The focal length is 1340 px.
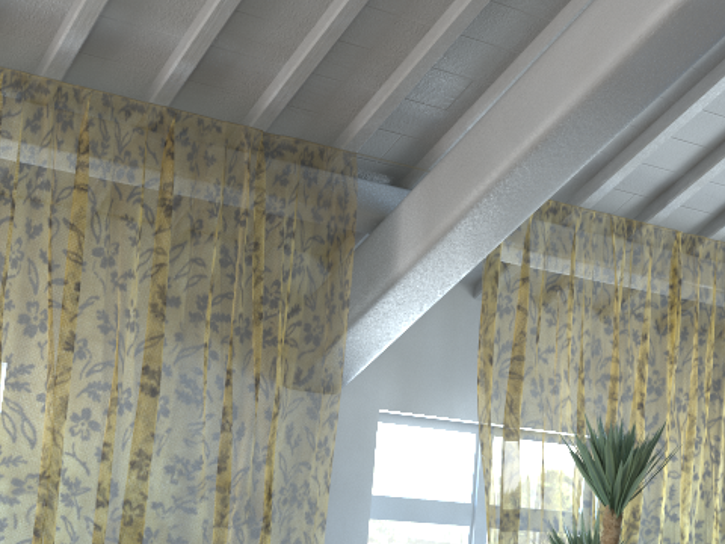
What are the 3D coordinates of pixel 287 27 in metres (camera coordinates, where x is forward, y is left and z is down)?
(4.98, 0.28, -0.91)

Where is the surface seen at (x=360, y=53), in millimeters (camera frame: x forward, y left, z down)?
(5166, 8, -844)

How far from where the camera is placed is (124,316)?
10.4 m

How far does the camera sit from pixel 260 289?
603 inches

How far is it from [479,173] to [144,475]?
9783 mm

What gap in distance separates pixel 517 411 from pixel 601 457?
1190 cm

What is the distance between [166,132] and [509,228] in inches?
230

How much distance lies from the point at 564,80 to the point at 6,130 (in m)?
6.49

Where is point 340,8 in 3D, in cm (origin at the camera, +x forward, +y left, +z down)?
(485, 8, -96)

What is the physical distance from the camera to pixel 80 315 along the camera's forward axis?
412 inches

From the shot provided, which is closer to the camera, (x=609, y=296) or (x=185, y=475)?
(x=185, y=475)

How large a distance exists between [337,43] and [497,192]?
834 mm

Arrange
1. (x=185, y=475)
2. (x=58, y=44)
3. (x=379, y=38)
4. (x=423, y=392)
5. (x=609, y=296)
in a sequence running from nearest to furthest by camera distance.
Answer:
(x=58, y=44)
(x=379, y=38)
(x=423, y=392)
(x=185, y=475)
(x=609, y=296)

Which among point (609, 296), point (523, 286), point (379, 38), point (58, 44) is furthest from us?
point (523, 286)

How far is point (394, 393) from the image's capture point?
6498mm

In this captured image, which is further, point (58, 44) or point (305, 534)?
point (305, 534)

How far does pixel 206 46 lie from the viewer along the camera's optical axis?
4.90 meters

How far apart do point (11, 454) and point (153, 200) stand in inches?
90.3

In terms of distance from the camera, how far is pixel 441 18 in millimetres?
5046

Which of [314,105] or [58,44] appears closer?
[58,44]

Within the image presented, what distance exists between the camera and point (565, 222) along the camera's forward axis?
40.3 ft

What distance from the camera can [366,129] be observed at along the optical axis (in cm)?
547

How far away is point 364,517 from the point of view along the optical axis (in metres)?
6.35
